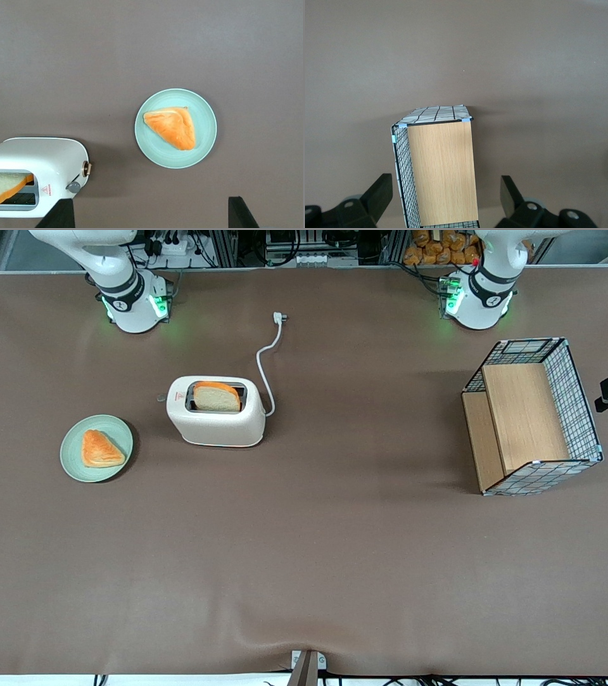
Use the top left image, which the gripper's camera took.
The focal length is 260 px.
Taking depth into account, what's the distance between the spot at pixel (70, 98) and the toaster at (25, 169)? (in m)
around 0.204 m
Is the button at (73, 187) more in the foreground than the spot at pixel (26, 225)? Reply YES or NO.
YES
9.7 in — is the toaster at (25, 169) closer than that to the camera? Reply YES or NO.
NO
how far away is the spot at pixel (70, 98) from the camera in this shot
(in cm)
around 66.7 cm
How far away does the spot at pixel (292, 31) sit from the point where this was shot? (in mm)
around 593 mm
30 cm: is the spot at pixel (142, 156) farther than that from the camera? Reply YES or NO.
YES
